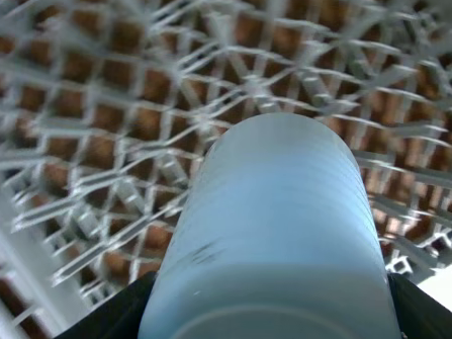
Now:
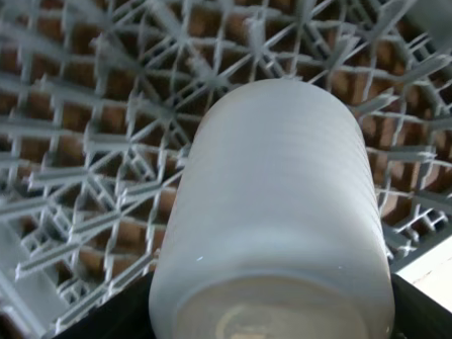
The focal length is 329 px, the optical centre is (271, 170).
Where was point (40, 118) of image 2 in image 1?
[71, 116]
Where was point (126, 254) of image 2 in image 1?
[153, 258]
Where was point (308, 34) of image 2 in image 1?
[350, 52]
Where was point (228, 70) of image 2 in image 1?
[270, 80]
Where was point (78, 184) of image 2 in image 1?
[108, 186]
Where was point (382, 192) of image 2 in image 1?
[406, 210]
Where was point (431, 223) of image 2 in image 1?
[449, 242]
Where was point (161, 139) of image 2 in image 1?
[196, 144]
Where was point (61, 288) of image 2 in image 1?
[84, 289]
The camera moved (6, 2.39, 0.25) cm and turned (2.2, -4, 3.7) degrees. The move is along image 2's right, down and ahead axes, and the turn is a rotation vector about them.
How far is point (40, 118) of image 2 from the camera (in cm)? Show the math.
In image 1: (71, 116)
Lens distortion: small
With the camera's turn undone = (71, 116) rotated by (-2.2, 4, -3.7) degrees = (100, 142)
Shift in x = 100 - 40 = 60 px
Pixels from centre = 100 - 271 = -171 px
Depth = (focal length * move right - pixels from centre * move ahead) / shift = (329 * 6 - (-171) * 0.25) / 60 = (1974 - (-42.75)) / 60 = 2016.75 / 60 = 33.6 cm
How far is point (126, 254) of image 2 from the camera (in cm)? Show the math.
In image 1: (153, 258)
Lens distortion: small
With the camera's turn undone = (153, 258) rotated by (-2.2, 4, -3.7) degrees = (183, 276)
Shift in x = 183 - 126 = 57 px
Pixels from centre = 183 - 271 = -88 px
Depth = (focal length * move right - pixels from centre * move ahead) / shift = (329 * 6 - (-88) * 0.25) / 57 = (1974 - (-22)) / 57 = 1996 / 57 = 35.0 cm
